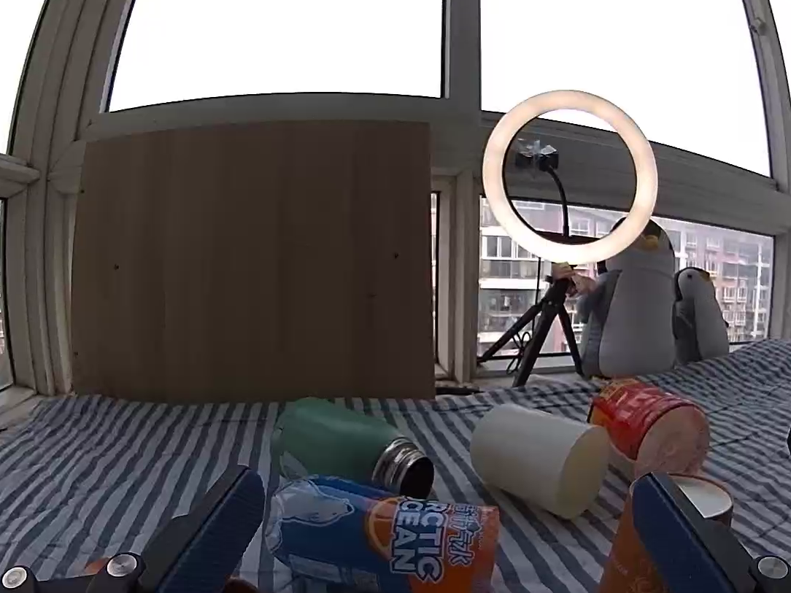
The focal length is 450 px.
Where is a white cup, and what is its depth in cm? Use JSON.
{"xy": [546, 459], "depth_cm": 31.1}
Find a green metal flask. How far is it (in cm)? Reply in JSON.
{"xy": [319, 436], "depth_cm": 32.5}
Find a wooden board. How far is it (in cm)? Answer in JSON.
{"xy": [257, 262], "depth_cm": 57.2}
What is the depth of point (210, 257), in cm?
55.4
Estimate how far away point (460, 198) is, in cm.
70.2
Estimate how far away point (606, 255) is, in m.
0.621
